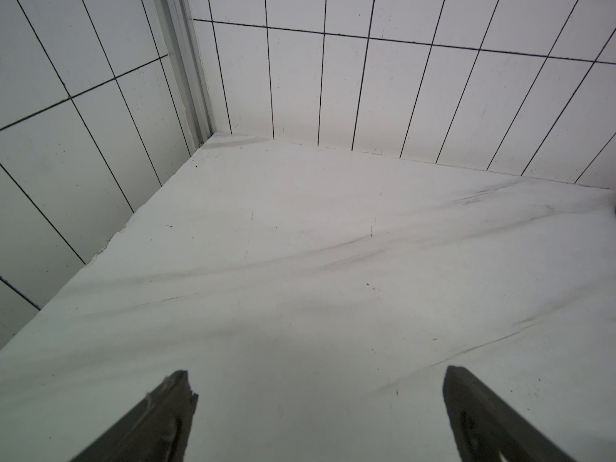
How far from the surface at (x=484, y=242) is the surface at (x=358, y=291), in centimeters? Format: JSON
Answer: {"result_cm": 15.6}
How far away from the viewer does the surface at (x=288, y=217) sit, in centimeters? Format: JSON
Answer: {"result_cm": 28.7}
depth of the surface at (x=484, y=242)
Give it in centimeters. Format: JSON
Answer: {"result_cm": 27.6}
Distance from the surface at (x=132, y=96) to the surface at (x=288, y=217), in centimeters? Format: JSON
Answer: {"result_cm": 24.0}
